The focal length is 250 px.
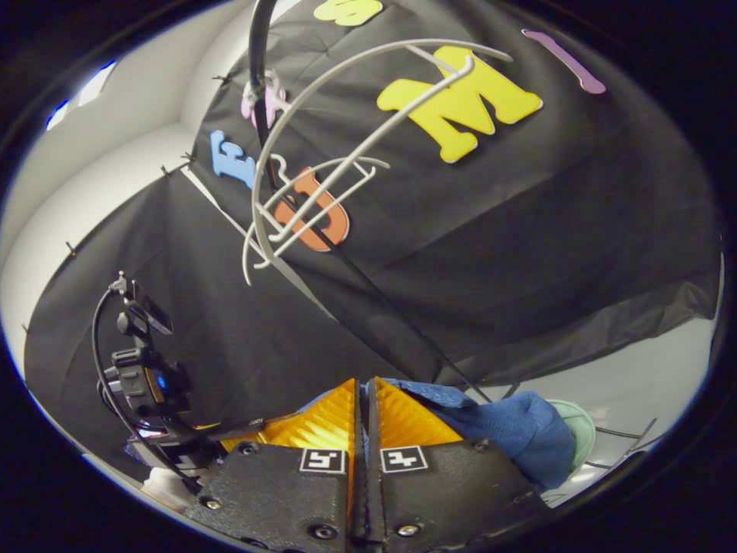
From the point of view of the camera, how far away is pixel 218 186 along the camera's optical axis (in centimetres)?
82.1

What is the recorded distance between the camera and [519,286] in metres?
0.682

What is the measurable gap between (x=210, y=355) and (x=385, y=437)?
1.204 m

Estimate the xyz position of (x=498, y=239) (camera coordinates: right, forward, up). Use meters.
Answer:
(0.363, 0.613, 0.119)

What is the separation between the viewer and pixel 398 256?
2.530 ft

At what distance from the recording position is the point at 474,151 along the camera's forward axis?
48.9 centimetres

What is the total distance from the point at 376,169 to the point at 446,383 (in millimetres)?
1095

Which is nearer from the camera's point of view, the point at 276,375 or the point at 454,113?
the point at 454,113

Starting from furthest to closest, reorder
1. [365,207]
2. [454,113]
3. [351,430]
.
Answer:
1. [365,207]
2. [454,113]
3. [351,430]

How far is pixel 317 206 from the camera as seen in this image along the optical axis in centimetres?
73.4

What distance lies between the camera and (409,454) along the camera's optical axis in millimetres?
59

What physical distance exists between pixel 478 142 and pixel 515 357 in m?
0.919

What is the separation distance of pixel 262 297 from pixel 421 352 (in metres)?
0.739

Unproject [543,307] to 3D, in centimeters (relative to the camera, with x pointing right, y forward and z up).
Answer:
(61.0, 69.2, -11.7)

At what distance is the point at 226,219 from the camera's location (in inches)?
34.79

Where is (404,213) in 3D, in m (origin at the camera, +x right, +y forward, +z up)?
(0.104, 0.672, 0.203)

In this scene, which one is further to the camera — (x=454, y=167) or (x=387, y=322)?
(x=387, y=322)

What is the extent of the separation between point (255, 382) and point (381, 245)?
91.7 cm

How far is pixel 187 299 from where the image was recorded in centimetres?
100.1

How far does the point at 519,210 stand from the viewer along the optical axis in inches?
21.07

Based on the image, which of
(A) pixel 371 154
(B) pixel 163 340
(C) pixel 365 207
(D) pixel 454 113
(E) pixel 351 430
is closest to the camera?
(E) pixel 351 430

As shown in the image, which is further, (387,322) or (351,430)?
(387,322)

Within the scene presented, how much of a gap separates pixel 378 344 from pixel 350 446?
0.994 metres
